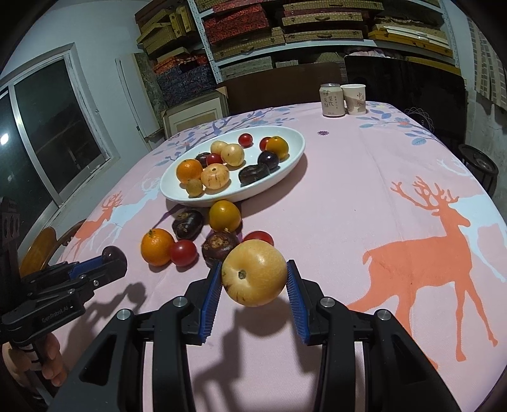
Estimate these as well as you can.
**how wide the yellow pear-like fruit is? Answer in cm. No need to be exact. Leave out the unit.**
4

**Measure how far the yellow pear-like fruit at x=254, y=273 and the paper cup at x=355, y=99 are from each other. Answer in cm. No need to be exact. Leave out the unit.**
52

